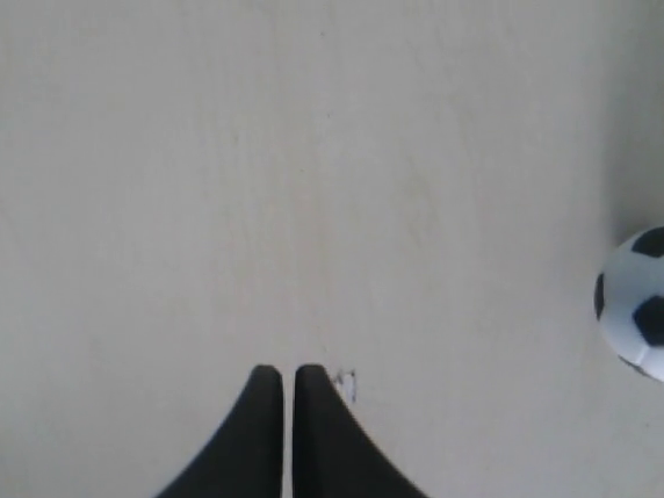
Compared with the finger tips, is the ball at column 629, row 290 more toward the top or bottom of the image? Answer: Top.
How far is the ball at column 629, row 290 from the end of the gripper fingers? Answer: About 2.9 inches.
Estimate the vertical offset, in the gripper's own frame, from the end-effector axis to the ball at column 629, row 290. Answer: Up: 0.9 inches.
